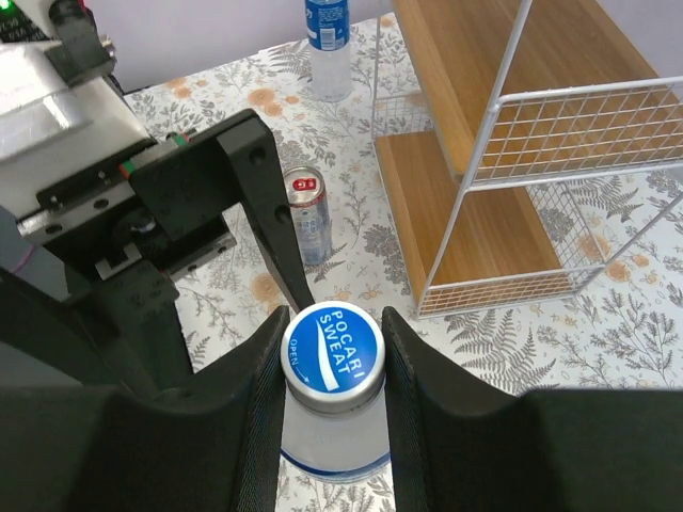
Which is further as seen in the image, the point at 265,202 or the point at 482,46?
the point at 482,46

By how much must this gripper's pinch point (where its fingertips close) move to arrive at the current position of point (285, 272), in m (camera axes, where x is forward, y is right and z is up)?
(0.060, -0.027, 0.013)

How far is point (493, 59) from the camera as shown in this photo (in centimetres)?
35.0

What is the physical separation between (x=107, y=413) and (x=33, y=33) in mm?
139

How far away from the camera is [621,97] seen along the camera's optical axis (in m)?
0.319

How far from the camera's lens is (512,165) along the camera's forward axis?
0.916 feet

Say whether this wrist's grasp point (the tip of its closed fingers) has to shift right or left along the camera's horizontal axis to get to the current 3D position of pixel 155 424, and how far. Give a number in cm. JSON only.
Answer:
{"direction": "left", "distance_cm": 1.8}

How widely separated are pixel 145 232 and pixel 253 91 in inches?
23.29

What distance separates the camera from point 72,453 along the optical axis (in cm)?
3.3

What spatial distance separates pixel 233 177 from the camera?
0.197m

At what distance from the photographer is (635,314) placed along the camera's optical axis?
496mm

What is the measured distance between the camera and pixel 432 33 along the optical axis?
1.221ft

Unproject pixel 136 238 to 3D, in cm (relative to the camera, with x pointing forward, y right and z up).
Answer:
(20.4, -10.1, 1.1)

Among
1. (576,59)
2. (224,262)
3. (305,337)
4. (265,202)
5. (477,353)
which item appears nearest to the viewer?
(305,337)

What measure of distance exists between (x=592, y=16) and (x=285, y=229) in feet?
1.228

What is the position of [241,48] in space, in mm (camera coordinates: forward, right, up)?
(795, -191, 405)

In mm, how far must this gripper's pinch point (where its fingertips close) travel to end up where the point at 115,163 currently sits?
108

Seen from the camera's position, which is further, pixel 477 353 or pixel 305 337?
pixel 477 353

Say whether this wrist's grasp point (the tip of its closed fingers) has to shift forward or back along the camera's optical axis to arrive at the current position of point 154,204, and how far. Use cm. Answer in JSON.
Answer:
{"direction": "forward", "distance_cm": 3.1}

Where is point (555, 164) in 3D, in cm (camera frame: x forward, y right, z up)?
(28.8, 14.8, 6.6)

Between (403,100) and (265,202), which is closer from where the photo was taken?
(265,202)

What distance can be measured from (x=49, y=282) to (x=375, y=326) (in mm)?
589

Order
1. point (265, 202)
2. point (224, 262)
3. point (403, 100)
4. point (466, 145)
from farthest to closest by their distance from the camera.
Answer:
point (403, 100)
point (224, 262)
point (466, 145)
point (265, 202)

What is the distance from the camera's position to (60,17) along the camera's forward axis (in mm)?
118

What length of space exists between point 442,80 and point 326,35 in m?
0.331

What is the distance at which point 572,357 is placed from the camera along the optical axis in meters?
0.473

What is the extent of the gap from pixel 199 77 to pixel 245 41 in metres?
0.121
